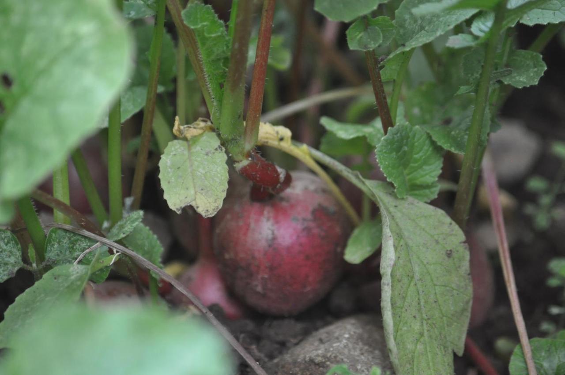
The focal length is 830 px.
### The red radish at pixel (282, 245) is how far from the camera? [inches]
8.2 inches

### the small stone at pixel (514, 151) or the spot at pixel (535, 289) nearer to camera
the spot at pixel (535, 289)

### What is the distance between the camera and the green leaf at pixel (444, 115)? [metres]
0.218 metres

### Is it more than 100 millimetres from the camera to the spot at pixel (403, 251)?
yes

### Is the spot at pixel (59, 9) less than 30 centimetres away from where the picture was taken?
yes

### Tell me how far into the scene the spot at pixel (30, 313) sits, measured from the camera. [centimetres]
16.9 centimetres

